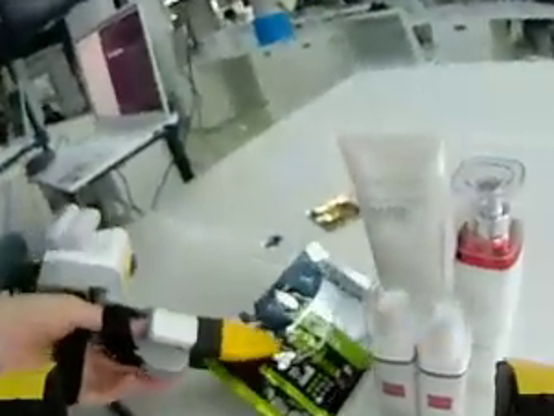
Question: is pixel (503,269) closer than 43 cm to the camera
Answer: yep

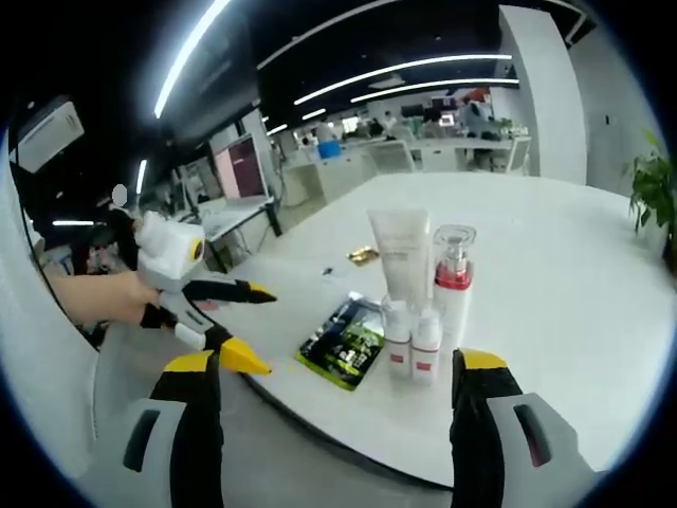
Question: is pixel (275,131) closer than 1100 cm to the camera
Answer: yep

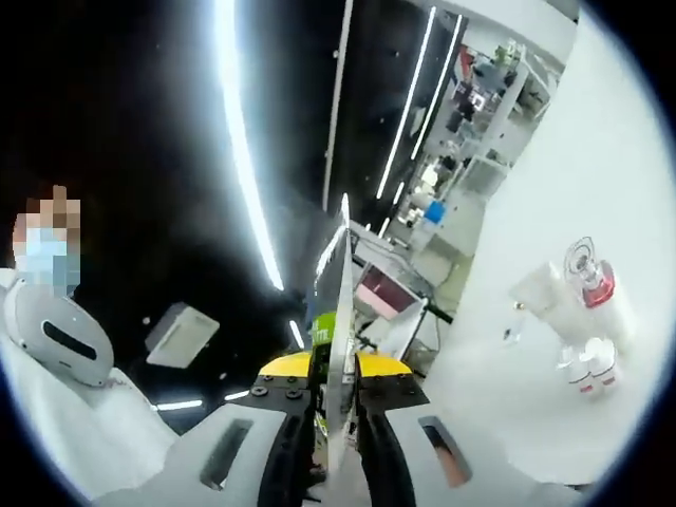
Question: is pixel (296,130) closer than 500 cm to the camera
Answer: yep

